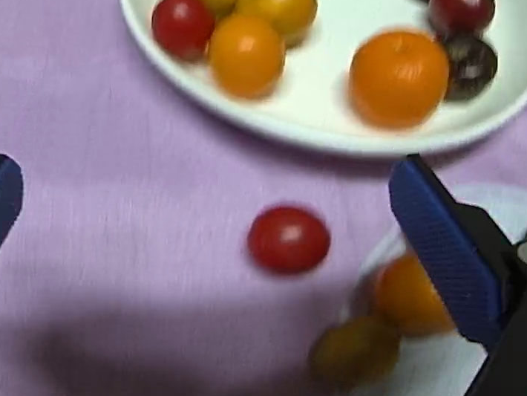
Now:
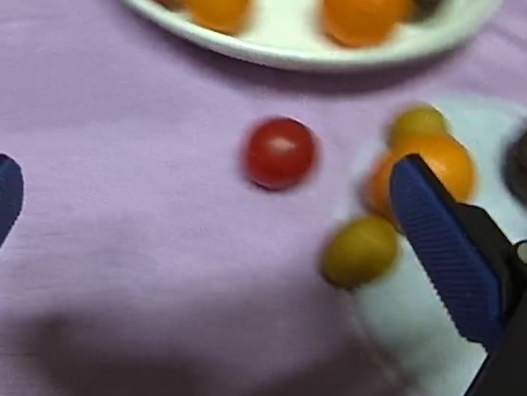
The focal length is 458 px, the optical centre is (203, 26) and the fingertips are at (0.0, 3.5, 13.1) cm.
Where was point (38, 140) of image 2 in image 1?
[42, 189]
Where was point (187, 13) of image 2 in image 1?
[208, 74]
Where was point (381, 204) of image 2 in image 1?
[389, 306]
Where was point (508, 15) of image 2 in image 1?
out of view
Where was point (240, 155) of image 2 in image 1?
[248, 240]
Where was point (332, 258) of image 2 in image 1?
[328, 354]
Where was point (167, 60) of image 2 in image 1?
[182, 123]
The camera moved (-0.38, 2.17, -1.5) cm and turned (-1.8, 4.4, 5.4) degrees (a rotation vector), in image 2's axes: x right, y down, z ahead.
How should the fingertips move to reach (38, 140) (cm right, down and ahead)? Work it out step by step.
In image 1: (42, 189)
Lens distortion: too large to triangulate
Depth by eye ≈ 19.1 cm
Right of the camera ≈ -7.4 cm
Down from the camera ≈ 5.1 cm
From the fingertips = (right, down, depth) − fingertips = (-7.4, 5.1, 19.1) − (0.0, 3.5, 13.1) = (-7.4, 1.6, 6.0) cm
Would the fingertips close on that exact spot? no
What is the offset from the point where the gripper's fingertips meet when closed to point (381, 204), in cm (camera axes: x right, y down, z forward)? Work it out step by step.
In image 1: (389, 306)
Lens distortion: too large to triangulate
Depth by eye ≈ 14.8 cm
Right of the camera ≈ 6.4 cm
Down from the camera ≈ 6.4 cm
From the fingertips = (right, down, depth) − fingertips = (6.4, 6.4, 14.8) − (0.0, 3.5, 13.1) = (6.4, 2.9, 1.7) cm
Would the fingertips close on that exact spot? no
